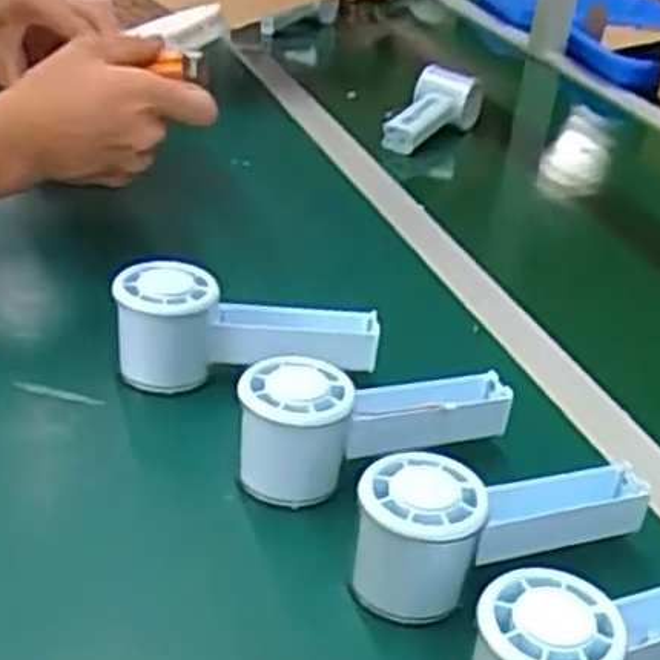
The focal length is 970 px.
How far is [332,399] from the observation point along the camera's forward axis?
1.563ft

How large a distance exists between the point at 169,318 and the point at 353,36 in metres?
1.261

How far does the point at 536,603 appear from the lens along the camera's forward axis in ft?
1.191

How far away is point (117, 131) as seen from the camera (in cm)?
62.4

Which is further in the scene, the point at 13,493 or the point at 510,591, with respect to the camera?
the point at 13,493

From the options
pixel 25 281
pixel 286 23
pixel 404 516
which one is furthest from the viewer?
pixel 286 23

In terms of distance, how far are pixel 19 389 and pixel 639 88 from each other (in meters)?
0.989

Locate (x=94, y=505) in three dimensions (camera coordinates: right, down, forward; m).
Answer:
(-0.136, 0.102, 0.561)

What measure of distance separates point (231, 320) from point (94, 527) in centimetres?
14.4

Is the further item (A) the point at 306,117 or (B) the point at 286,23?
(B) the point at 286,23

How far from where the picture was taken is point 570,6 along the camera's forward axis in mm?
1396

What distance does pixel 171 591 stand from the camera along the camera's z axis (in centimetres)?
56.1

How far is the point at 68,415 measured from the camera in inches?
21.63

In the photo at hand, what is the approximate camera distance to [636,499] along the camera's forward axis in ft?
1.519

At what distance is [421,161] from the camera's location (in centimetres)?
100.8

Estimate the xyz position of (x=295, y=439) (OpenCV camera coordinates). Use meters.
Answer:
(-0.017, 0.054, 0.471)

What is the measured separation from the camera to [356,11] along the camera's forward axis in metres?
1.620

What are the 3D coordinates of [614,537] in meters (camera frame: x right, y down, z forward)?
(0.145, 0.106, 0.478)

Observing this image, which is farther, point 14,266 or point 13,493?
point 14,266

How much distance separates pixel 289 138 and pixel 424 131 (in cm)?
17.9

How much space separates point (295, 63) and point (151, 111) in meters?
0.820

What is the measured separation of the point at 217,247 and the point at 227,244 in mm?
11

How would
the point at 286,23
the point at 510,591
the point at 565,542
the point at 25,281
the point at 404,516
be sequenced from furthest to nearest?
1. the point at 286,23
2. the point at 25,281
3. the point at 565,542
4. the point at 404,516
5. the point at 510,591
